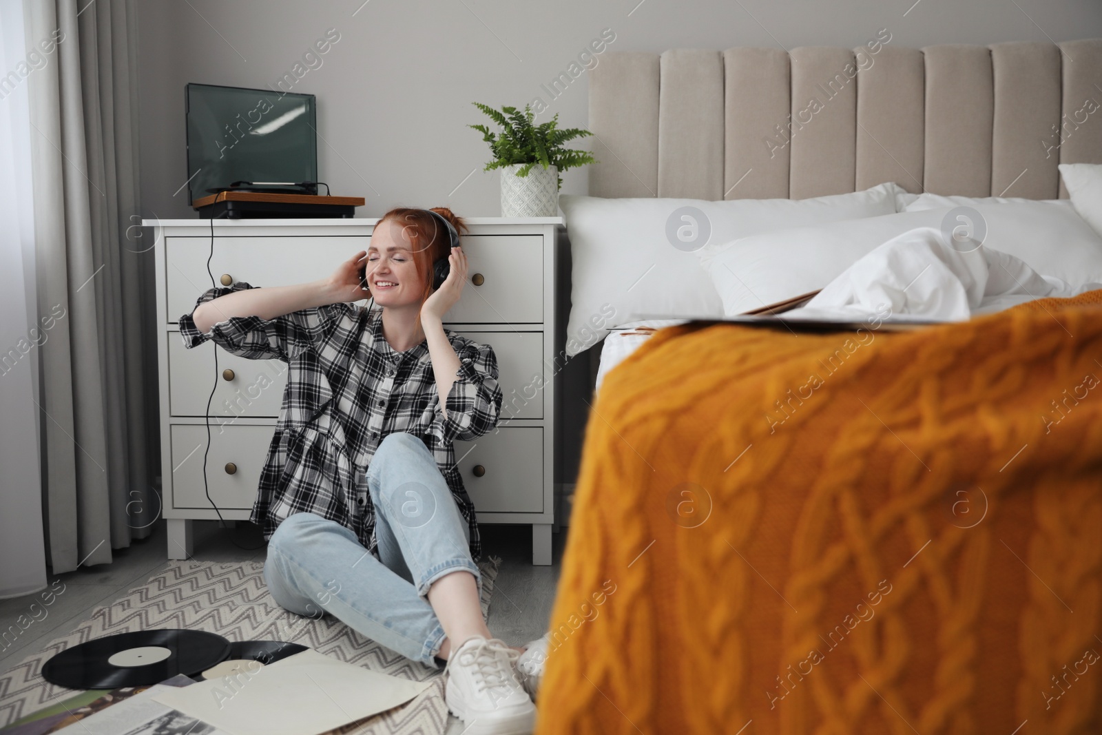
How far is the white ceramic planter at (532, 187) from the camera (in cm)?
181.0
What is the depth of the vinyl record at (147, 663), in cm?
118.8
